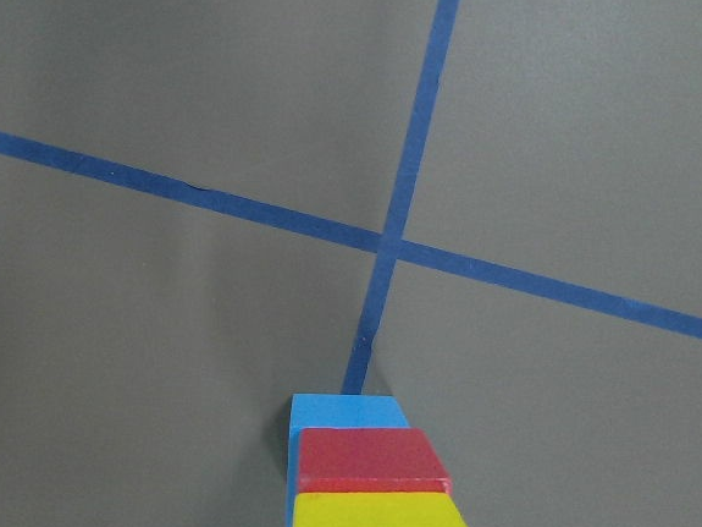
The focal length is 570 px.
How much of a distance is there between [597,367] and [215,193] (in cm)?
20.5

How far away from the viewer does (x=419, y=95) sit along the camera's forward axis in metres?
0.272

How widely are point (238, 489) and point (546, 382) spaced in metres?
0.159

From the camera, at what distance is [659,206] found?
0.281 m

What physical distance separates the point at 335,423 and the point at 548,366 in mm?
114

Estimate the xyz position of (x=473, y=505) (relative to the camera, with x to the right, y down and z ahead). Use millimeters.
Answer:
(60, 119, 282)

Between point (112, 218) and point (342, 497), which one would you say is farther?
point (112, 218)

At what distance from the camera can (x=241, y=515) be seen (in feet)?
0.902

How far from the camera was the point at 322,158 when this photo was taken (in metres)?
0.271

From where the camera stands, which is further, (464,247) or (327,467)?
(464,247)

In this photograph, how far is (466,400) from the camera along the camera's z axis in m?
0.279

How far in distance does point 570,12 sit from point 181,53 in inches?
7.38

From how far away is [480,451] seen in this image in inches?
11.05

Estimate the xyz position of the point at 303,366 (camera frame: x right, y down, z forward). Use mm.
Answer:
(-23, 50, 274)

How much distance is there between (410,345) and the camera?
277 millimetres

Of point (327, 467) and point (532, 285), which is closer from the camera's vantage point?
point (327, 467)

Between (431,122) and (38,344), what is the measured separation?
215mm

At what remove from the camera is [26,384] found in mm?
267

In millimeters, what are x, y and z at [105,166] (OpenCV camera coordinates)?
(-116, -46, 265)

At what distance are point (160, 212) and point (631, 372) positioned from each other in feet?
0.797

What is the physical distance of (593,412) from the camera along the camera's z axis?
0.930 feet
